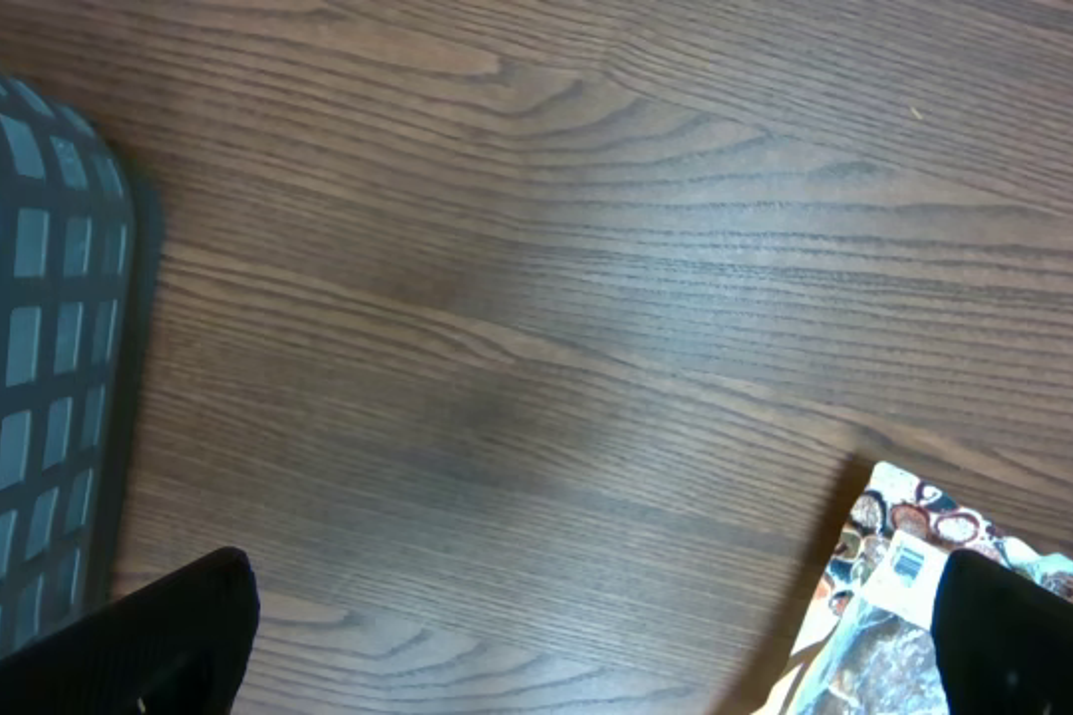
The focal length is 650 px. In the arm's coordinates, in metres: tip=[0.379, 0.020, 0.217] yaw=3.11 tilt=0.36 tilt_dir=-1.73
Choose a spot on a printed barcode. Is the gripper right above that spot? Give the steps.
Printed barcode: at (907, 565)
Going straight down, the gripper lands at: (561, 383)
Gap right in the picture ≈ 0.181 m
Gap up in the picture ≈ -0.093 m
Picture right, in the arm's axes = (cos(yaw), sin(yaw)) = (cos(3.11), sin(3.11)) = (-1.000, 0.032)
Picture up, in the arm's axes = (-sin(yaw), cos(yaw)) = (-0.032, -1.000)
Move = gap right × picture right + gap up × picture up = 0.181 × (-1.000, 0.032) + (-0.093) × (-0.032, -1.000) = (-0.178, 0.099) m
Target = tip + move = (0.379, 0.020) + (-0.178, 0.099) = (0.201, 0.119) m
Length of the move = √((-0.178)² + 0.099²) = 0.204 m
Lined up (within 0.02 m)? 0.204 ≥ 0.02, so no
